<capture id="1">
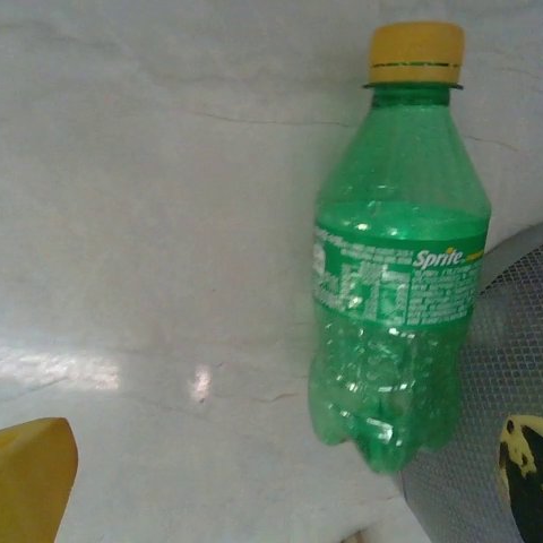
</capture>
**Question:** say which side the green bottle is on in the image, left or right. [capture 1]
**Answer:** right

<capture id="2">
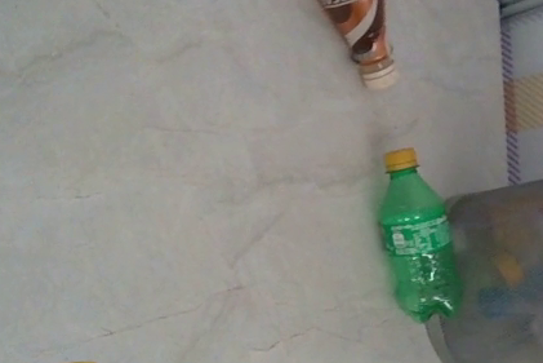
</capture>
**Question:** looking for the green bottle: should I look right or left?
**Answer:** right

